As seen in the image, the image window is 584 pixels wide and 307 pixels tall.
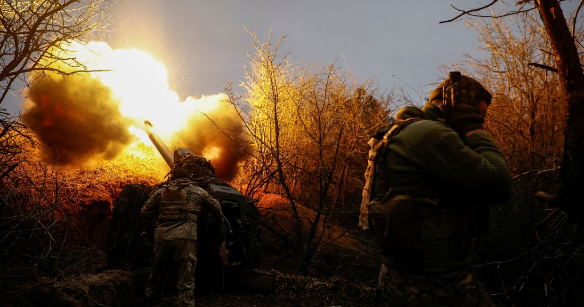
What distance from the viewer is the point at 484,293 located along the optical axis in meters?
2.11

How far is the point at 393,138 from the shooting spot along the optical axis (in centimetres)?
232

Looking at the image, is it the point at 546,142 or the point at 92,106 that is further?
the point at 92,106

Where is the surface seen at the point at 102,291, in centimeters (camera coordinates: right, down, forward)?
(-259, 189, 491)

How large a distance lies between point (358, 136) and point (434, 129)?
8.74 meters

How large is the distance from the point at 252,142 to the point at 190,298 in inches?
308

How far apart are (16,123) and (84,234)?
6099 mm

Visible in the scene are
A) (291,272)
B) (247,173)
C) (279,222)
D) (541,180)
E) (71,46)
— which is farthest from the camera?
(247,173)

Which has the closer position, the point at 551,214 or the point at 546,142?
the point at 551,214

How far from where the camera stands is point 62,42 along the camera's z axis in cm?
620

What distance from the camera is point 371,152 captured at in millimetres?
2465

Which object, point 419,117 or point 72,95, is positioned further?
point 72,95

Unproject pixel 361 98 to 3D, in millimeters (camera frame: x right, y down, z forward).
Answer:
(2424, -1923, 12516)

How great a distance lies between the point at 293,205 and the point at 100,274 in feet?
12.9

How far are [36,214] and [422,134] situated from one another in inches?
160

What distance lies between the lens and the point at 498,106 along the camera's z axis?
8.23 metres

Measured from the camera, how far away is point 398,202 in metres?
2.10

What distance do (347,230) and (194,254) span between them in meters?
3.15

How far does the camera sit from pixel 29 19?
5188mm

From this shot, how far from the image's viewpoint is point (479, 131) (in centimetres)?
227

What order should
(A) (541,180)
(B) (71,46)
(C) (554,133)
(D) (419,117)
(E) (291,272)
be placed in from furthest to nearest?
(E) (291,272), (C) (554,133), (B) (71,46), (A) (541,180), (D) (419,117)

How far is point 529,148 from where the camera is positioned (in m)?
7.23

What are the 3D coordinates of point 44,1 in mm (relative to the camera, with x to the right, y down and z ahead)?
(-3693, -2270, 5352)
